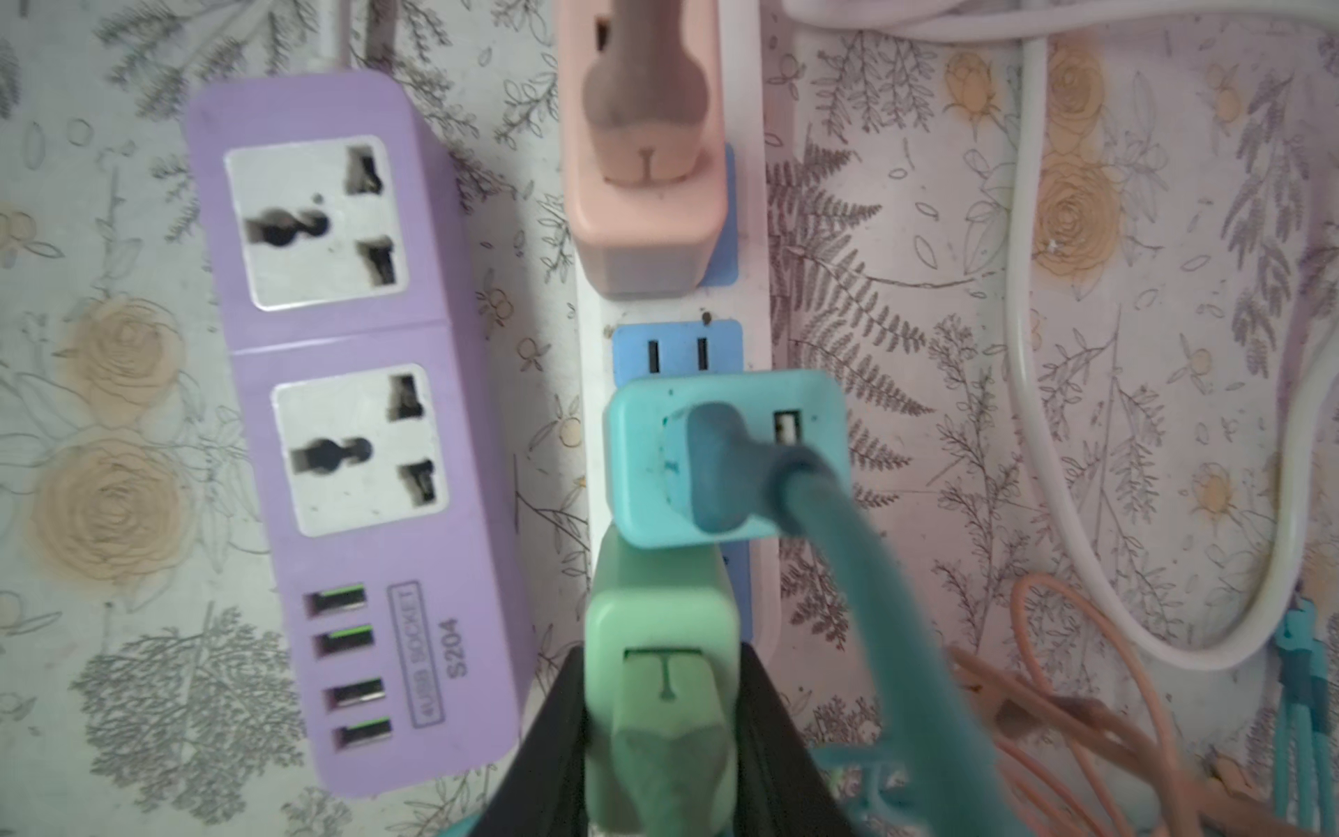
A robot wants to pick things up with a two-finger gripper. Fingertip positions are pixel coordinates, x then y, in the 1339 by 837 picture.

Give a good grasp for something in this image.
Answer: [[234, 452], [548, 360]]

